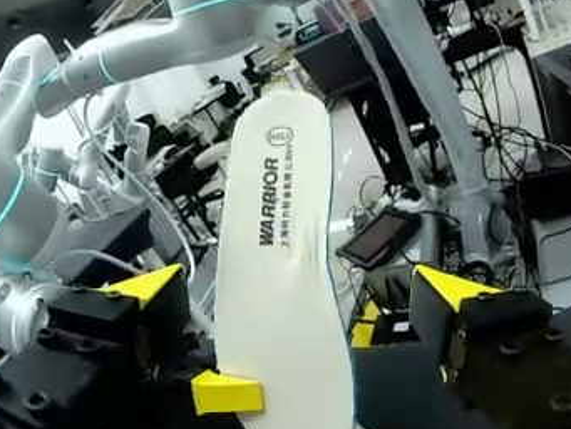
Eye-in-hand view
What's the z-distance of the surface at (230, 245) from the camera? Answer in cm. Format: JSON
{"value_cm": 21.3}

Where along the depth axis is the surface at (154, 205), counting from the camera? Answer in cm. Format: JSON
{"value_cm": 190.9}

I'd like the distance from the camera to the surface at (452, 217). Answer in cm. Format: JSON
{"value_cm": 114.8}

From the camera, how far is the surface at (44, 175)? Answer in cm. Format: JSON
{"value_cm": 114.1}

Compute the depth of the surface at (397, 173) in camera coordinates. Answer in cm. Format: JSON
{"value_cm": 137.1}

